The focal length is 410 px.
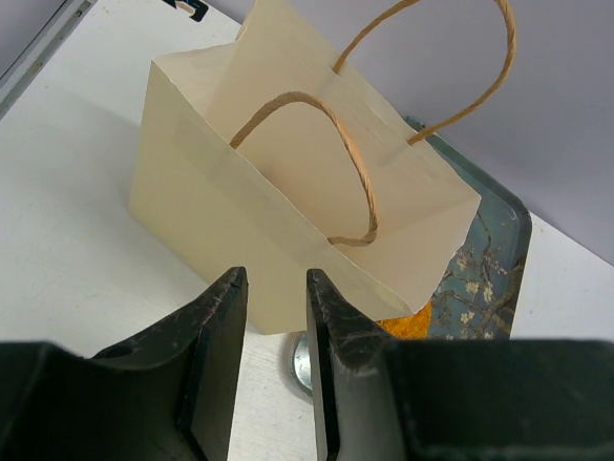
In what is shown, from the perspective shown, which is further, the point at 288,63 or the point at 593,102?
the point at 593,102

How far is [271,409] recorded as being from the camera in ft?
1.52

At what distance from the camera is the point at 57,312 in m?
0.40

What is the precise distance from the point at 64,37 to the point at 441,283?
1.946 feet

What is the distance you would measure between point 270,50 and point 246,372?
33.8cm

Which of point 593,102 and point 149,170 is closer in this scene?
point 149,170

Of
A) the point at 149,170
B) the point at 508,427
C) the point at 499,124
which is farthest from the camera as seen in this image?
the point at 499,124

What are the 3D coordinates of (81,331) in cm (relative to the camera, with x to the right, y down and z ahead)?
(-22.7, 10.2, 40.3)

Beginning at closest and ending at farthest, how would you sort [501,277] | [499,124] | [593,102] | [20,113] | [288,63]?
1. [288,63]
2. [20,113]
3. [593,102]
4. [499,124]
5. [501,277]

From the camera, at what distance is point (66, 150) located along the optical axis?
44.1 cm

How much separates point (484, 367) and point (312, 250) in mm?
228

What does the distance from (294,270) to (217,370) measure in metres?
0.20

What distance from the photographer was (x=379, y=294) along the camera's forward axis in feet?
0.83

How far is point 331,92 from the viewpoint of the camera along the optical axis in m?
0.30

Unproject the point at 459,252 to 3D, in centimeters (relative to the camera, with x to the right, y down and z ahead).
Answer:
(23.1, 3.3, 63.6)

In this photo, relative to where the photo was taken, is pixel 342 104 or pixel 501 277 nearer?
pixel 342 104

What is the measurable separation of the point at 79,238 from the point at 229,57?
0.27m

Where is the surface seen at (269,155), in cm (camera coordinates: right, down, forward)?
(-3.6, -7.1, 39.2)

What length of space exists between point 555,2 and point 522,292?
1.405ft

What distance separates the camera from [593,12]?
0.44 meters

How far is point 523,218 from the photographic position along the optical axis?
713mm

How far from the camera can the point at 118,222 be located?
1.458 feet

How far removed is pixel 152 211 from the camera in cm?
39.9
